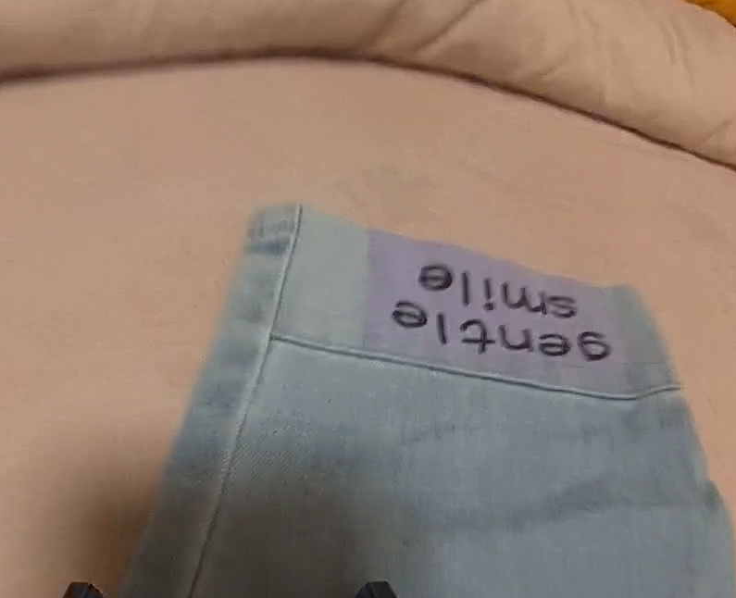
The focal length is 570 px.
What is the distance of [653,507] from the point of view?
0.549 ft

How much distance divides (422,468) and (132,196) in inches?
5.86

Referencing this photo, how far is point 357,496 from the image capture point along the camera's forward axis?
0.492 feet

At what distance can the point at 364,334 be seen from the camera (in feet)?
0.614

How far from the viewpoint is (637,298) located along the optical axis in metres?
0.235

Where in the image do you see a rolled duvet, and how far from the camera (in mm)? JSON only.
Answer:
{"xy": [144, 9], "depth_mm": 234}

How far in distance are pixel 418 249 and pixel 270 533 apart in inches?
4.82

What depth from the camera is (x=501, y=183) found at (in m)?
0.262

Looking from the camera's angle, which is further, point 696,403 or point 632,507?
point 696,403

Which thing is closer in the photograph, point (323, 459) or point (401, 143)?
point (323, 459)

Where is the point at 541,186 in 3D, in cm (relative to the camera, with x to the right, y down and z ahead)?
(8.5, -5.7, 26.8)

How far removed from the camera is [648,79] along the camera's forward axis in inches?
10.93

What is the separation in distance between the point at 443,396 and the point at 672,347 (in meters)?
0.122

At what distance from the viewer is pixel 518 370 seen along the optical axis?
0.633ft

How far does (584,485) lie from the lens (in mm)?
167

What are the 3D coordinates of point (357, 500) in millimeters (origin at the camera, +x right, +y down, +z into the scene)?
(-2, 54, 149)

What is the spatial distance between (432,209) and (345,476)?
126mm

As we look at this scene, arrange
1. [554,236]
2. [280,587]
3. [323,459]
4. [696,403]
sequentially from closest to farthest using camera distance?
[280,587]
[323,459]
[696,403]
[554,236]
